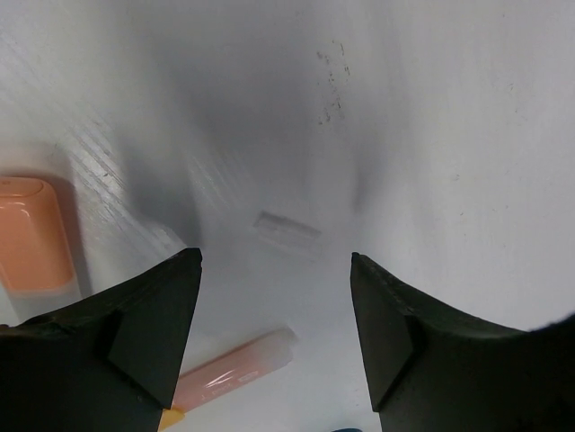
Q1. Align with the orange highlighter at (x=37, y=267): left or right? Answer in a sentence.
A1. In the photo, the orange highlighter at (x=37, y=267) is found to the left of the gripper.

